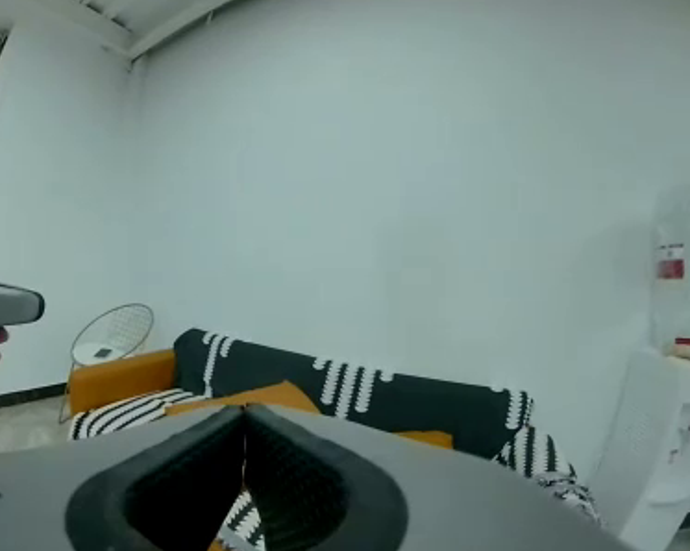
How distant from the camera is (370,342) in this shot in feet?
3.745

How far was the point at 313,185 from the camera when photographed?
1218 millimetres

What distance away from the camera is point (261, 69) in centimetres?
130.3

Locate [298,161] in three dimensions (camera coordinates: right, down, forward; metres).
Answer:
(-0.194, -0.530, 1.239)

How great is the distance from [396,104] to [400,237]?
0.576 m

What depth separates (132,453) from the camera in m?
0.054

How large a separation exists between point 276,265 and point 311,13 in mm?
1429

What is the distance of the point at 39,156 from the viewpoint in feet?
3.209

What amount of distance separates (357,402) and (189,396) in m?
0.800

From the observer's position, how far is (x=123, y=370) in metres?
0.929

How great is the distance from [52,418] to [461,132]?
2.551m

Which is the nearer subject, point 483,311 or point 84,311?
point 483,311

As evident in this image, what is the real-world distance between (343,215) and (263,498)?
1144mm

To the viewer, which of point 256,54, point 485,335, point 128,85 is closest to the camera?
point 485,335

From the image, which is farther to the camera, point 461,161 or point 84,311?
point 84,311

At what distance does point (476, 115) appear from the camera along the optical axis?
1054 millimetres

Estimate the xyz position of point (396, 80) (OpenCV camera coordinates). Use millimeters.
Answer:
(276, -843, 1129)

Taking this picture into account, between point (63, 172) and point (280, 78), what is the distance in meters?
1.554

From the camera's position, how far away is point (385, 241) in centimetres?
113.8

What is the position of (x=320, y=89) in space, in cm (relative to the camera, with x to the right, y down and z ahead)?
(-6.7, -89.3, 121.5)

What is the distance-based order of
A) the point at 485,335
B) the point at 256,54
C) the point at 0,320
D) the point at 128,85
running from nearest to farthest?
the point at 0,320, the point at 485,335, the point at 256,54, the point at 128,85

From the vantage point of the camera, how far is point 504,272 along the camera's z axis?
103.0 cm

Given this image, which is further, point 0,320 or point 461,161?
point 461,161
